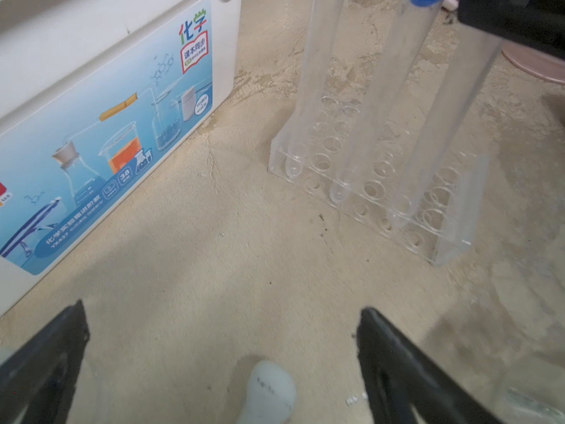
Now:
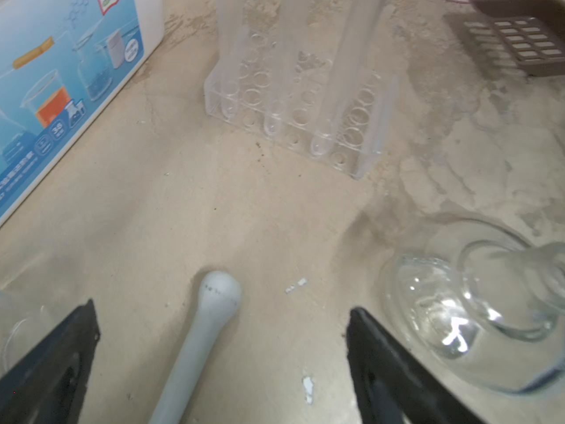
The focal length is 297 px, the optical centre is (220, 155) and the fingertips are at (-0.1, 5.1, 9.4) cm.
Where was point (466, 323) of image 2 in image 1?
out of view
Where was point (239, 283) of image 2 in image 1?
[294, 382]
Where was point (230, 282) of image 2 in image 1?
[285, 380]
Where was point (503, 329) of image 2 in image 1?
out of view
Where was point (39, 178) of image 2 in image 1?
[100, 219]
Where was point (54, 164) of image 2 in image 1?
[115, 207]
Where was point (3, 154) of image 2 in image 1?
[75, 197]
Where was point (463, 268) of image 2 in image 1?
out of view
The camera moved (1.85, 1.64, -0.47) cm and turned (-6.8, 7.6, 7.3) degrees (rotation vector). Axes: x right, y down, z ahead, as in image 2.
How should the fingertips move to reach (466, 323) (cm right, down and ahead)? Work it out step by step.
Same point in image 1: out of view, so can't triangulate
Estimated depth ≈ 13.4 cm
Right of the camera ≈ 11.2 cm
Down from the camera ≈ 7.1 cm
From the fingertips = (right, down, depth) - fingertips = (11.2, 7.1, 13.4) - (-0.1, 5.1, 9.4) = (11.3, 2.0, 4.0) cm
Between the fingers? no
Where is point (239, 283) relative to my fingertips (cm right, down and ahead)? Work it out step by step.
Same point in image 1: (294, 382)
Lens distortion: small, but non-square pixels can throw off triangulation
Estimated depth ≈ 17.5 cm
Right of the camera ≈ 1.1 cm
Down from the camera ≈ 7.1 cm
From the fingertips = (right, down, depth) - fingertips = (1.1, 7.1, 17.5) - (-0.1, 5.1, 9.4) = (1.2, 2.0, 8.1) cm
Between the fingers? no
